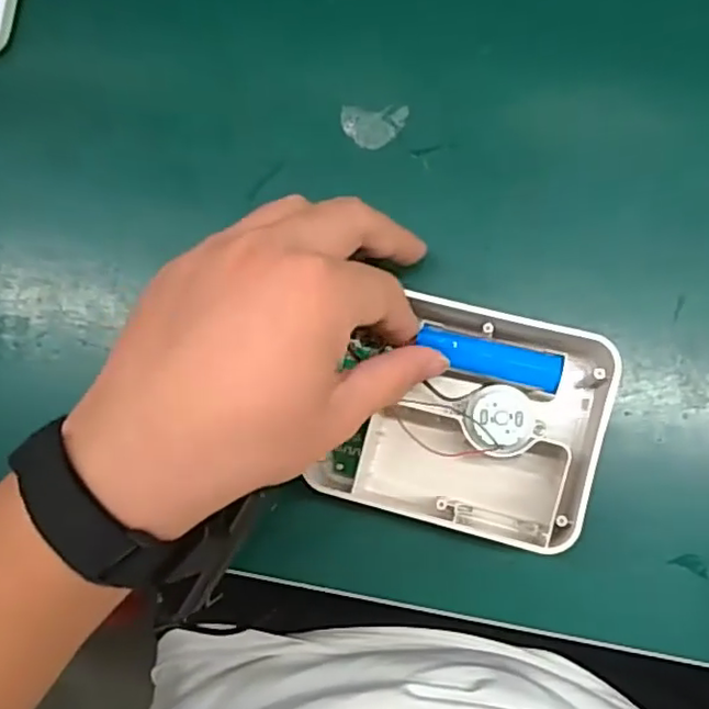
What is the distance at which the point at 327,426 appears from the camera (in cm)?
27.2

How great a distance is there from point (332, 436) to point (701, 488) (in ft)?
0.608

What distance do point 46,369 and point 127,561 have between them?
0.590 feet

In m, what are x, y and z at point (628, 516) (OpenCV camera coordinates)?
(0.133, 0.079, 0.329)

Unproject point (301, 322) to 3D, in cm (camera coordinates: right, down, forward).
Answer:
(-1.8, -1.0, 24.9)

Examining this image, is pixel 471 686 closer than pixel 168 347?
No

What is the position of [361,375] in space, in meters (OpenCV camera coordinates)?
(0.004, 0.010, 0.287)

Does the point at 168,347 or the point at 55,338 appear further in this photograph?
the point at 55,338

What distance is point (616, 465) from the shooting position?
33.2cm

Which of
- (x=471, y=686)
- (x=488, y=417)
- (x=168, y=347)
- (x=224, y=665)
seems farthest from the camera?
(x=224, y=665)

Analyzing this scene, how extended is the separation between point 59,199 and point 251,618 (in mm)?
253

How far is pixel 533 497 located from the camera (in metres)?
0.323

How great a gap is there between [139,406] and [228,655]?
11.15 inches

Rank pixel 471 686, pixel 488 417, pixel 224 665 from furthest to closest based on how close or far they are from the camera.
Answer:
pixel 224 665
pixel 471 686
pixel 488 417

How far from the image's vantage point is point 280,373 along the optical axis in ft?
0.808

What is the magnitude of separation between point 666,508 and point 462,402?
4.41 inches

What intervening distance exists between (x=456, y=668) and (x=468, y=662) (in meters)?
0.010

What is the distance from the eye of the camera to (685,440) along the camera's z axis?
1.084 ft

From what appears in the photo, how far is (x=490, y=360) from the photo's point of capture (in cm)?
32.4

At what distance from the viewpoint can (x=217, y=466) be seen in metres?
0.243

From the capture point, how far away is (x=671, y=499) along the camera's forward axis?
327 millimetres

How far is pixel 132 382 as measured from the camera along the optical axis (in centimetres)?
25.3
